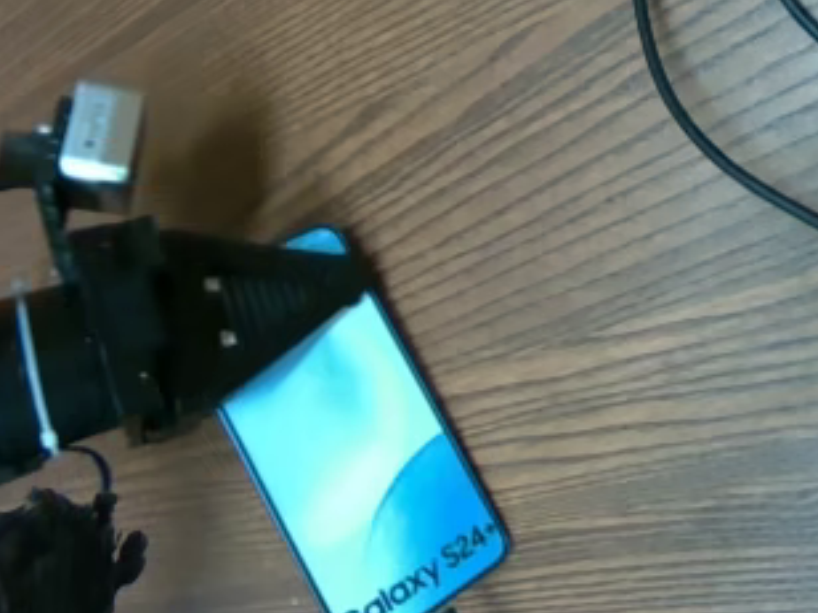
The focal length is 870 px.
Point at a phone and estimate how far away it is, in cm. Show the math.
Position in the image: (367, 484)
Opposite edges: (276, 524), (449, 431)
Span in the image = √((449 − 276)² + (524 − 431)²) = 196 px
True span ≈ 8.2 cm
Depth = focal length × true span ÷ span in the image = 870 × 8.2 ÷ 196 = 36.4 cm
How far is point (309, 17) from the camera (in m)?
0.381
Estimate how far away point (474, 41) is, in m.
0.345
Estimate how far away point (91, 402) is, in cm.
29.3
